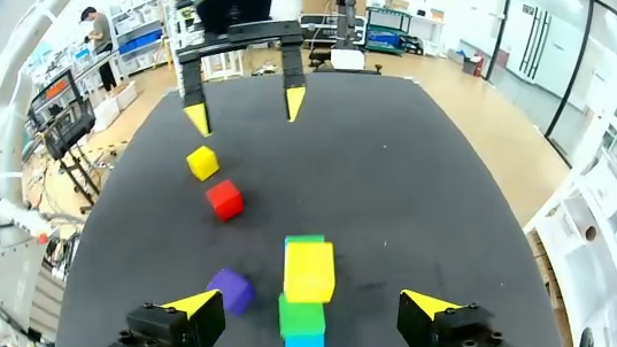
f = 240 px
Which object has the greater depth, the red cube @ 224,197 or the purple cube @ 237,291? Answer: The red cube.
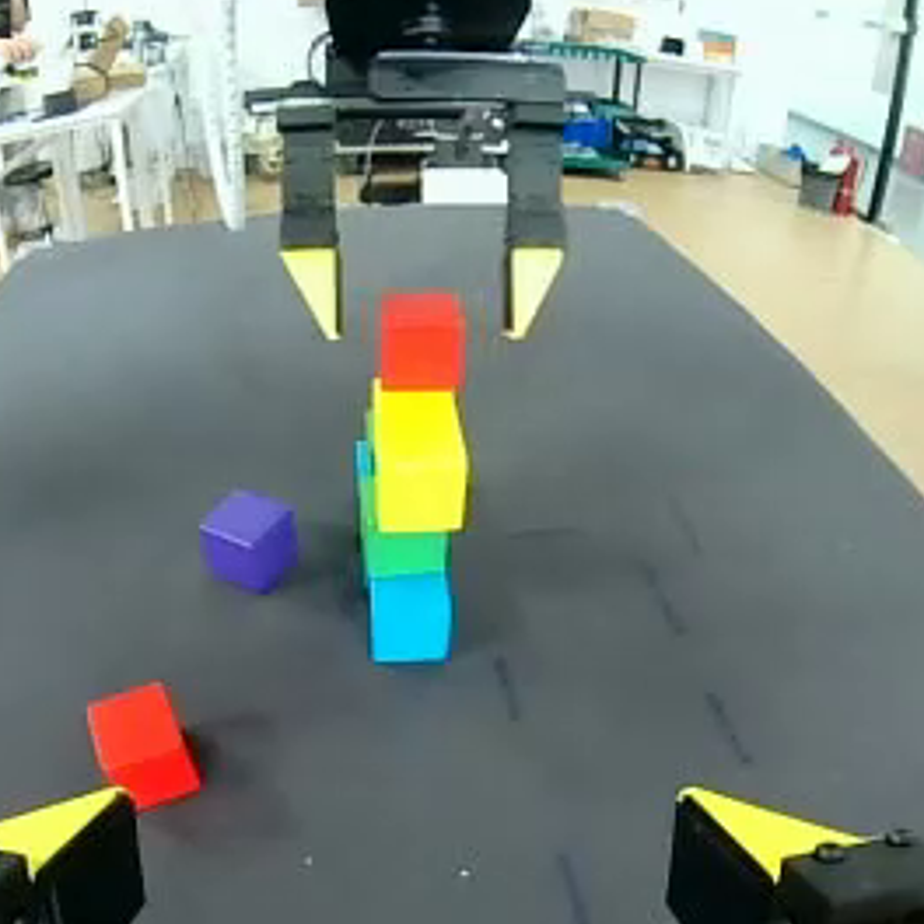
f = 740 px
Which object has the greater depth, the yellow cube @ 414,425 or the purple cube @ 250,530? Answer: The purple cube.
